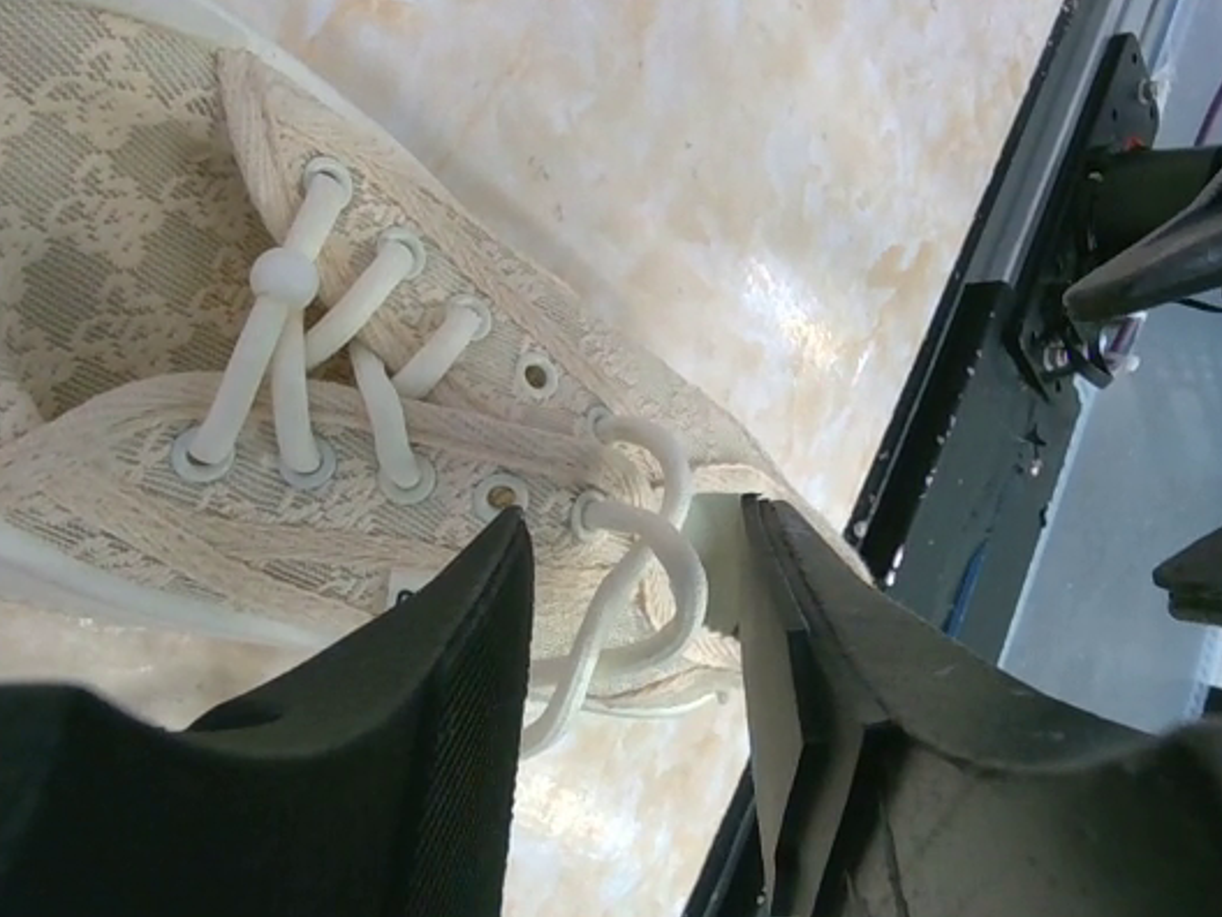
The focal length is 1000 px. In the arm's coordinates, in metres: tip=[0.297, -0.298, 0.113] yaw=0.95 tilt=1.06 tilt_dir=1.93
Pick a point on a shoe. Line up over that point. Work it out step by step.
Shoe: at (35, 221)
Spot straight below the gripper: (327, 463)
Offset right in the picture ≈ -0.065 m
Offset up in the picture ≈ 0.044 m
Picture right, in the arm's axes = (cos(yaw), sin(yaw)) = (cos(0.95), sin(0.95)) = (0.582, 0.813)
Picture up, in the arm's axes = (-sin(yaw), cos(yaw)) = (-0.813, 0.582)
Move = offset right × picture right + offset up × picture up = -0.065 × (0.582, 0.813) + 0.044 × (-0.813, 0.582) = (-0.074, -0.027) m
Target = tip + move = (0.297, -0.298) + (-0.074, -0.027) = (0.223, -0.325) m
Length of the move = √((-0.074)² + (-0.027)²) = 0.079 m
Lined up already (within 0.02 m)? 0.079 ≥ 0.02, so no
